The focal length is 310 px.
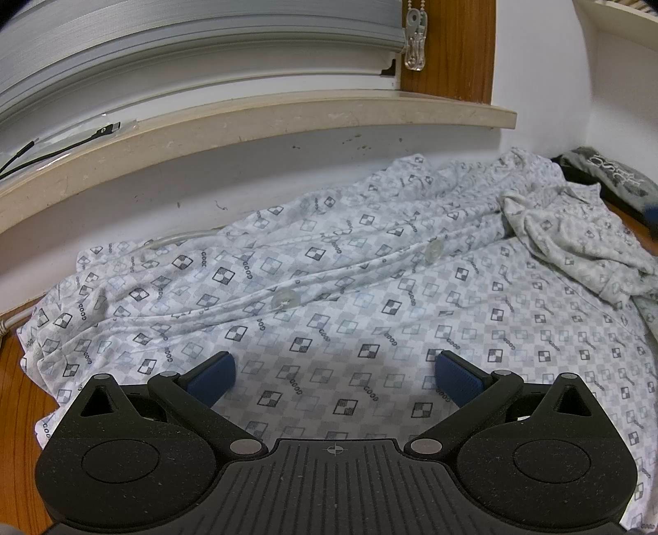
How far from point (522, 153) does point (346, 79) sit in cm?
32.5

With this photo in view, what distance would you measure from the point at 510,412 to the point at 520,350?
0.09 m

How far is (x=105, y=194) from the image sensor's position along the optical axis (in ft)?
0.66

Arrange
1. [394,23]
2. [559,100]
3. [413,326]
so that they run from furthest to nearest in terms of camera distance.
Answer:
1. [559,100]
2. [394,23]
3. [413,326]

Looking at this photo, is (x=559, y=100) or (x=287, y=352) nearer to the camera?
(x=287, y=352)

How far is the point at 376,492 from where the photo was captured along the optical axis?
0.154ft

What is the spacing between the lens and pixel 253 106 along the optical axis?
19.9cm

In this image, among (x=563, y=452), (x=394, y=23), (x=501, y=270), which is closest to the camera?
(x=563, y=452)

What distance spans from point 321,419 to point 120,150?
0.21 m

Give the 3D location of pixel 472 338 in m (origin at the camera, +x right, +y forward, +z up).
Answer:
(0.079, 0.165, -0.032)

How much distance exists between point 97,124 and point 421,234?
33.3 centimetres

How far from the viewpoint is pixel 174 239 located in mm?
220

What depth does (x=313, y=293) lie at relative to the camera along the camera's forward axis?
0.597ft

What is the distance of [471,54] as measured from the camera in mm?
281

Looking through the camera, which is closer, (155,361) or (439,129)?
(155,361)

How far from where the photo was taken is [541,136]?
0.47 meters

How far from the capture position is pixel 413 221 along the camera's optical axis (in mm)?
222

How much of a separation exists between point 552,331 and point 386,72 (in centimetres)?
39.1

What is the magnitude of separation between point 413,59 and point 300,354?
1.252ft

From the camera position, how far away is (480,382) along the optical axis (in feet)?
0.33

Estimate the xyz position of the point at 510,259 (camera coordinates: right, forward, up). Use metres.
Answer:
(0.140, 0.220, 0.018)

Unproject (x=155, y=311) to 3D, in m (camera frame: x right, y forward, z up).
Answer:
(-0.102, 0.153, -0.016)

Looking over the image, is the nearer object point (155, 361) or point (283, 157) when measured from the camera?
point (155, 361)
